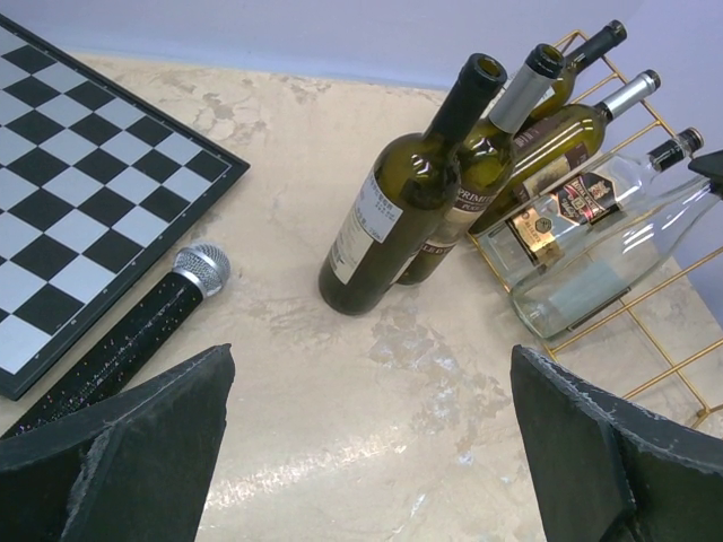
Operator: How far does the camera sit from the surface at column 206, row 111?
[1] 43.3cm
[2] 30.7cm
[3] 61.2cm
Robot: [3] 61.2cm
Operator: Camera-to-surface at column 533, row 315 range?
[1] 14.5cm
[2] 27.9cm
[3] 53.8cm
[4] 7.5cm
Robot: [3] 53.8cm
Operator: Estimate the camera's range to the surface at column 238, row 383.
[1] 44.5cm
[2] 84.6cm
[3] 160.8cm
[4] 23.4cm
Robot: [1] 44.5cm
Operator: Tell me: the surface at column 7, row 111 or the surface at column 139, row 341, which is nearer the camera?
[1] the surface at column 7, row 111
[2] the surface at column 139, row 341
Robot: [2] the surface at column 139, row 341
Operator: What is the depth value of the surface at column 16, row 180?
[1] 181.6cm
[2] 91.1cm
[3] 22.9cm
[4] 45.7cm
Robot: [4] 45.7cm
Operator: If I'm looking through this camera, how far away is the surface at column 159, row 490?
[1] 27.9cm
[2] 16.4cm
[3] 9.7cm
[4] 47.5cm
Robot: [3] 9.7cm
